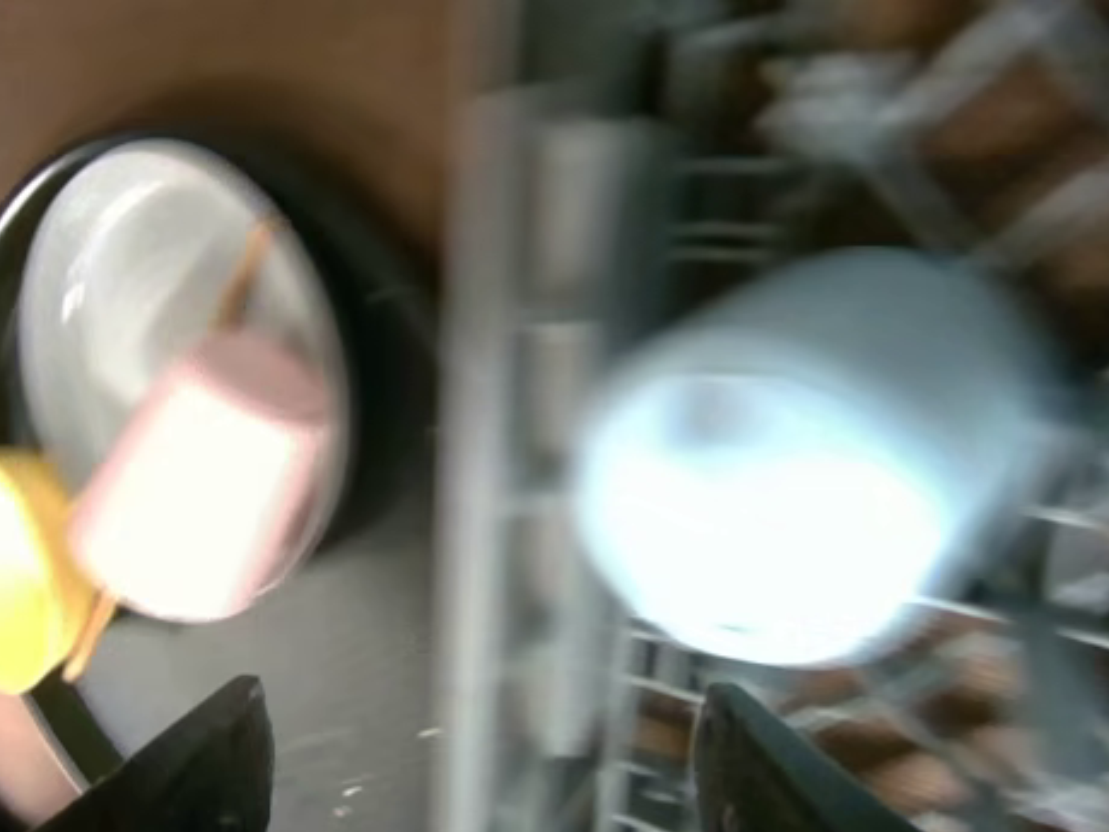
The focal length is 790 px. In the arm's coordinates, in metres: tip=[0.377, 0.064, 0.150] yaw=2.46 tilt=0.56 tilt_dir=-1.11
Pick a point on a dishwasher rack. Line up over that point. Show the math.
Dishwasher rack: at (1074, 768)
Going straight down, the gripper lands at: (620, 574)
Error right in the image ≈ 0.072 m
Error up in the image ≈ -0.029 m
Image right, in the arm's axes = (cos(yaw), sin(yaw)) = (cos(2.46), sin(2.46)) = (-0.777, 0.630)
Image up, in the arm's axes = (-sin(yaw), cos(yaw)) = (-0.630, -0.777)
Move = error right * image right + error up * image up = 0.072 * (-0.777, 0.630) + (-0.029) * (-0.630, -0.777) = (-0.038, 0.068) m
New position = tip + move = (0.377, 0.064) + (-0.038, 0.068) = (0.339, 0.132) m
Length of the move = sqrt((-0.038)^2 + 0.068^2) = 0.078 m
Lined up already (within 0.02 m)? 0.078 >= 0.02, so no
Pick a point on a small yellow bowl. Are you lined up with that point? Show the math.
Small yellow bowl: at (8, 592)
Going straight down, the gripper lands at: (620, 574)
Error right in the image ≈ -0.348 m
Error up in the image ≈ -0.107 m
Image right, in the arm's axes = (cos(yaw), sin(yaw)) = (cos(2.46), sin(2.46)) = (-0.777, 0.630)
Image up, in the arm's axes = (-sin(yaw), cos(yaw)) = (-0.630, -0.777)
Move = error right * image right + error up * image up = -0.348 * (-0.777, 0.630) + (-0.107) * (-0.630, -0.777) = (0.338, -0.136) m
New position = tip + move = (0.377, 0.064) + (0.338, -0.136) = (0.715, -0.072) m
Length of the move = sqrt(0.338^2 + (-0.136)^2) = 0.364 m
Lined up (within 0.02 m)? 0.364 >= 0.02, so no
